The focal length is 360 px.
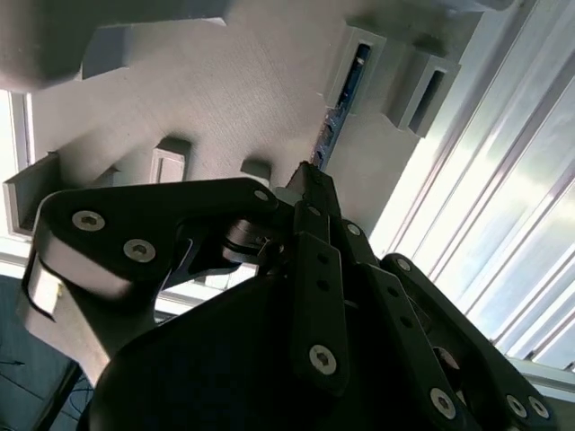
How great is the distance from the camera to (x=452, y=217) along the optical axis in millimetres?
228

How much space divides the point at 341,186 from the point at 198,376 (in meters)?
0.164

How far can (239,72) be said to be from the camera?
18.0 cm

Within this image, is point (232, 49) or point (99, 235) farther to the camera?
point (232, 49)

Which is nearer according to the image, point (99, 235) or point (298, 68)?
point (99, 235)

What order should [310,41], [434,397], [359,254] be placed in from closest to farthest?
[434,397], [359,254], [310,41]

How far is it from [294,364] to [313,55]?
154 millimetres

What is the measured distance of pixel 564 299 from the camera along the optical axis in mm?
260

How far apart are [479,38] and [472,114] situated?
1.53 inches

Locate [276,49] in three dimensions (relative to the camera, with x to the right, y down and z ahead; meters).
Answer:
(-0.005, -0.080, 0.174)

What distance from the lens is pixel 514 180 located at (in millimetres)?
214

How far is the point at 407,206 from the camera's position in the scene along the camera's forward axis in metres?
0.223

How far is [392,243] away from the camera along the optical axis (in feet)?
0.782

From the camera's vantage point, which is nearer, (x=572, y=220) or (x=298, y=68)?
(x=298, y=68)

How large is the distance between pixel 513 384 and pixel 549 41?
0.173m

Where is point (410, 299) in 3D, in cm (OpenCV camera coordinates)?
(3.9, 2.8, 11.3)

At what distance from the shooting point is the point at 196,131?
196 mm

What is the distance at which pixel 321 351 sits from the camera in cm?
6.8

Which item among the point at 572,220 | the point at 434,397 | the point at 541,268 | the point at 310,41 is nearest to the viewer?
the point at 434,397

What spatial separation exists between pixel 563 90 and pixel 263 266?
0.624ft

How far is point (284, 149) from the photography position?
0.200 m

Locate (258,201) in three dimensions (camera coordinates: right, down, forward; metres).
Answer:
(-0.009, -0.004, 0.115)

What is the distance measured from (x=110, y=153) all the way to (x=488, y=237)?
0.242 metres
